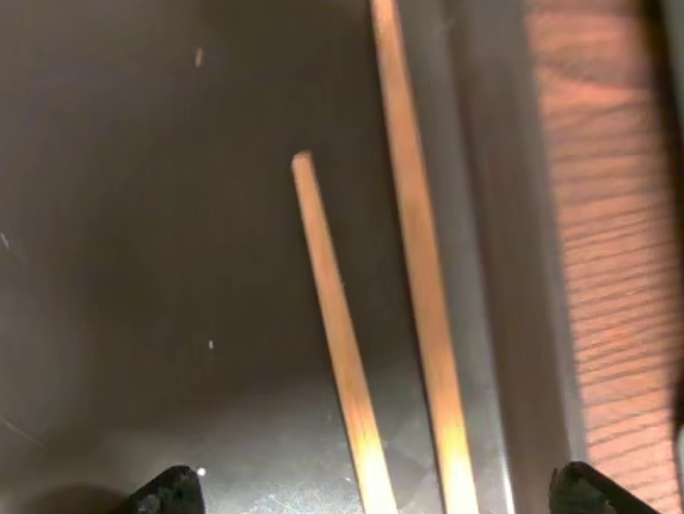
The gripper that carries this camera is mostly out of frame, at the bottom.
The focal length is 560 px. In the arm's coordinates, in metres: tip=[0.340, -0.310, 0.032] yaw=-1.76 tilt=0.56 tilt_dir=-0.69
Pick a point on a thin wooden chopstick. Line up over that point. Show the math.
Thin wooden chopstick: at (364, 441)
Spot straight below the gripper: (330, 446)
Gap right in the picture ≈ 0.008 m
Gap up in the picture ≈ 0.001 m
Picture right, in the arm's axes = (cos(yaw), sin(yaw)) = (cos(-1.76), sin(-1.76)) = (-0.188, -0.982)
Picture up, in the arm's axes = (-sin(yaw), cos(yaw)) = (0.982, -0.188)
Move = gap right × picture right + gap up × picture up = 0.008 × (-0.188, -0.982) + 0.001 × (0.982, -0.188) = (-0.001, -0.008) m
Goal = tip + move = (0.340, -0.310) + (-0.001, -0.008) = (0.339, -0.318) m
Distance to move = √((-0.001)² + (-0.008)²) = 0.008 m
Lined up before the move (within 0.02 m)? 0.008 < 0.02, so yes
